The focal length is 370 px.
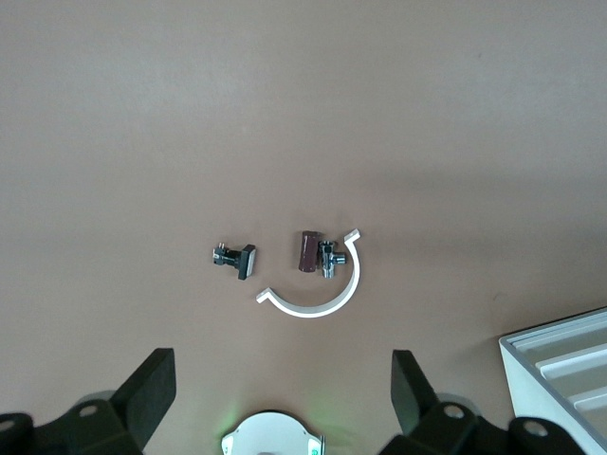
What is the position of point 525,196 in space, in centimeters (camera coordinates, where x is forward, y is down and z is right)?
(57.4, -5.5, 34.5)

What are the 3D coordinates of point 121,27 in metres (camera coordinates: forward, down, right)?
(0.506, -0.283, -0.256)

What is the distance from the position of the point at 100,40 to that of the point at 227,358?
0.54 m

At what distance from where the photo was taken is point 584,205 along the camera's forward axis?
0.58 meters

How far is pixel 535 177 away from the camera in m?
0.57

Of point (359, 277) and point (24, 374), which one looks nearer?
point (359, 277)

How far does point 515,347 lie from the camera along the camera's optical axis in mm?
611

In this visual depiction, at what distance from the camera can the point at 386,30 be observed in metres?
0.51

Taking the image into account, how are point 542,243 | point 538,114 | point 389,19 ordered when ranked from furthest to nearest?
1. point 542,243
2. point 538,114
3. point 389,19

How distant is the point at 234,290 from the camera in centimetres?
61.7

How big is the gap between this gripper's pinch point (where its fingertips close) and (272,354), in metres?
0.52

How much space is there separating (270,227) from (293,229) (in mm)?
36

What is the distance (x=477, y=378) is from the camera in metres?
0.67

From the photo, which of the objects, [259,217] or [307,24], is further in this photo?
[259,217]

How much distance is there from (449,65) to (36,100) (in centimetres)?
59.9

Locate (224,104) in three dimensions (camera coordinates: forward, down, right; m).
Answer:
(0.535, -0.185, -0.120)

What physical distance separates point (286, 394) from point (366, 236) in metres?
0.33

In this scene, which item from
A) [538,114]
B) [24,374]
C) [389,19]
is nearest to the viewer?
[389,19]

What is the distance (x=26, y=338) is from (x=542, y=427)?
0.79 m

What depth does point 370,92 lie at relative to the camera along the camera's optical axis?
1.741 feet

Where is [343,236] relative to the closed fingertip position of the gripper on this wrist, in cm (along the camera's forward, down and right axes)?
(42.7, -5.4, 7.0)

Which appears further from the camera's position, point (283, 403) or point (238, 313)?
point (283, 403)

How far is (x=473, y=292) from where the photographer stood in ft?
2.03

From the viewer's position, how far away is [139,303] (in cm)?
62.3

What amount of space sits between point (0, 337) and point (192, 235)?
1.311 feet

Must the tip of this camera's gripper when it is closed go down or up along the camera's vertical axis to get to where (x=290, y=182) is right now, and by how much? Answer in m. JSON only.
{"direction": "up", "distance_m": 0.138}

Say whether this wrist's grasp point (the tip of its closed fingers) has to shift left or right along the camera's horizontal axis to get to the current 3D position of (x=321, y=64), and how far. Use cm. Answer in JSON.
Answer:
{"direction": "right", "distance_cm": 3.1}
